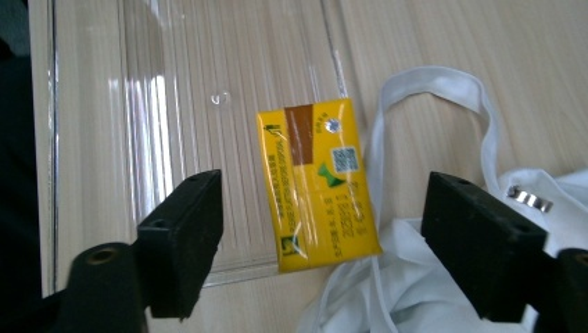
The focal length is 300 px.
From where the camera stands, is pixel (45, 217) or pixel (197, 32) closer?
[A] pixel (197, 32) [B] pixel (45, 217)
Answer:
[B]
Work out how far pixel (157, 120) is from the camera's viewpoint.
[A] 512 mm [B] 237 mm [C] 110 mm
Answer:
[B]
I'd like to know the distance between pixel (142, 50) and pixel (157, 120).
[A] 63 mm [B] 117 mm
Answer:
[A]
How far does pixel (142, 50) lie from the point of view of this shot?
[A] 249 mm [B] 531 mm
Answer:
[A]
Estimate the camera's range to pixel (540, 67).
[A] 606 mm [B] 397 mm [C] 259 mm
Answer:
[C]
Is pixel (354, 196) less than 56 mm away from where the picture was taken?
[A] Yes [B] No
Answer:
[B]
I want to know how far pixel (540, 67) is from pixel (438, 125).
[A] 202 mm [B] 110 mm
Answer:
[B]
